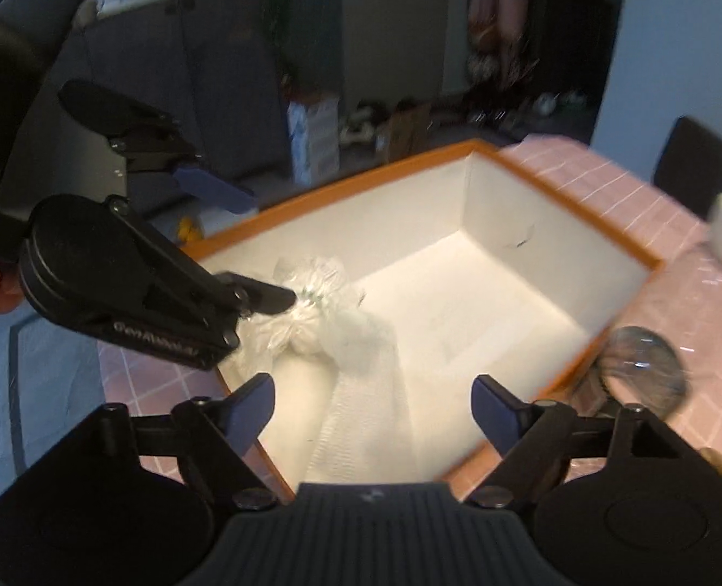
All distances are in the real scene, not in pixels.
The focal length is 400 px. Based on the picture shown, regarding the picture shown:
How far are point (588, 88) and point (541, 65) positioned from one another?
28.93 inches

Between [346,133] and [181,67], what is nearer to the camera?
[181,67]

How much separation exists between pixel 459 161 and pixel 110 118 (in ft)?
1.016

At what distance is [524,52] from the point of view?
2312 mm

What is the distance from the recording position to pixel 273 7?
1254 millimetres

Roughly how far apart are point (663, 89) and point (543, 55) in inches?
50.63

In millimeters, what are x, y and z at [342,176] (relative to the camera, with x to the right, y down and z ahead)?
(-92, -550, 1861)

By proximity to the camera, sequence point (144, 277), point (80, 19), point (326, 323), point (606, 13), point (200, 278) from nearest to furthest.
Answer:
1. point (144, 277)
2. point (200, 278)
3. point (326, 323)
4. point (80, 19)
5. point (606, 13)

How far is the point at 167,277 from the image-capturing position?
0.137 meters

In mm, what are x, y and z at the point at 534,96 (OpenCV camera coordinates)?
(1254, -1430, 2509)

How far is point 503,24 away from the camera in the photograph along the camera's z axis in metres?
2.156

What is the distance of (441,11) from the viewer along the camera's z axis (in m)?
2.030

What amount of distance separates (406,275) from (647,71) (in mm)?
1808

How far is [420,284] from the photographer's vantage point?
1.271ft

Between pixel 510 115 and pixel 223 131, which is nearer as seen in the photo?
pixel 223 131

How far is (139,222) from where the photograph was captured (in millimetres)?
131

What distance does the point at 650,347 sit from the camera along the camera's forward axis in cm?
15.4
